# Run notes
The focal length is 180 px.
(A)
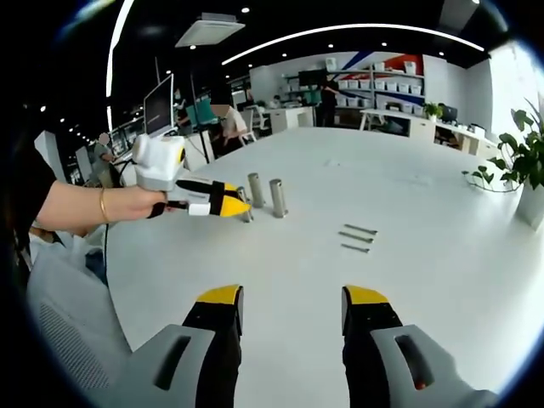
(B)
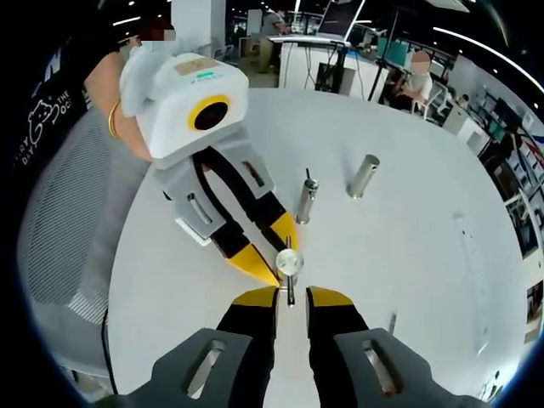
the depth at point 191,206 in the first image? 23 cm
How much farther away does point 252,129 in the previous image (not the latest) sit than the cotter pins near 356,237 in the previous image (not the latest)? 327 cm
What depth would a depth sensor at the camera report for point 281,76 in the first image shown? 479 cm
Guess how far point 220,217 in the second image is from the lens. 12 cm
